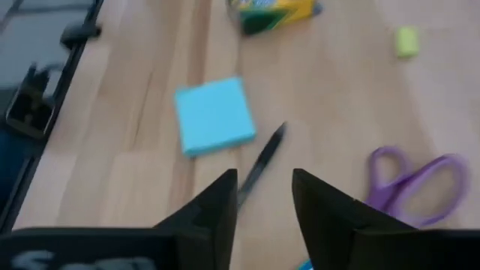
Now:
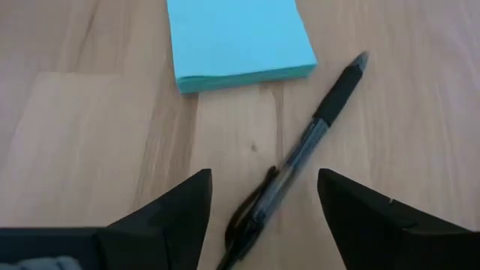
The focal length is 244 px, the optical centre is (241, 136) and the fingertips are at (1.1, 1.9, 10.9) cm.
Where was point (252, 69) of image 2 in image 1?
[223, 139]
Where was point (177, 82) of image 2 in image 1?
[185, 152]
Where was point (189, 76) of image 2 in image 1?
[191, 148]
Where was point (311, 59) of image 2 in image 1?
[252, 130]
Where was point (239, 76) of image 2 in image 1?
[216, 145]
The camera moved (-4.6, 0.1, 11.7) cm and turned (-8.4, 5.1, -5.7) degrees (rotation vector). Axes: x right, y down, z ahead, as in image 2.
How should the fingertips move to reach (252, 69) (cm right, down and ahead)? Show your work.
Same point in image 1: (223, 139)
Lens distortion: small
With the camera's turn undone = (223, 139) rotated by (8.4, -5.1, 5.7) degrees = (202, 100)
Disparity in x = 202 − 252 = -50 px
Pixels from centre = 202 − 241 = -39 px
Depth = (focal length × move right − pixels from centre × move ahead) / disparity = (244 × (-4.6) − (-39) × 11.7) / (-50) = (-1122.4 − (-456.3)) / (-50) = -666.1 / (-50) = 13.3 cm
Right of the camera = (x − centre x) × depth / focal length = (252 − 241) × 13.3 / 244 = 0.6 cm
Down from the camera = (y − centre y) × depth / focal length = (69 − 136) × 13.3 / 244 = -3.7 cm
From the fingertips = (right, down, depth) − fingertips = (0.6, -3.7, 13.3) − (1.1, 1.9, 10.9) = (-0.5, -5.6, 2.4) cm
If I closed now, would that point be between the fingertips? no
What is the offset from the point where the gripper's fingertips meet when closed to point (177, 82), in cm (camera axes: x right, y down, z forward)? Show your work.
Same point in image 1: (185, 152)
Lens distortion: small
With the camera's turn undone = (185, 152) rotated by (8.4, -5.1, 5.7) degrees = (162, 109)
Disparity in y = 109 − 82 = 27 px
Pixels from centre = 109 − 136 = -27 px
Depth = (focal length × move down − pixels from centre × move ahead) / disparity = (244 × 0.1 − (-27) × 11.7) / 27 = (24.4 − (-315.9)) / 27 = 340.3 / 27 = 12.6 cm
Right of the camera = (x − centre x) × depth / focal length = (177 − 241) × 12.6 / 244 = -3.3 cm
Down from the camera = (y − centre y) × depth / focal length = (82 − 136) × 12.6 / 244 = -2.8 cm
From the fingertips = (right, down, depth) − fingertips = (-3.3, -2.8, 12.6) − (1.1, 1.9, 10.9) = (-4.4, -4.7, 1.7) cm
If I closed now, would that point be between the fingertips? no
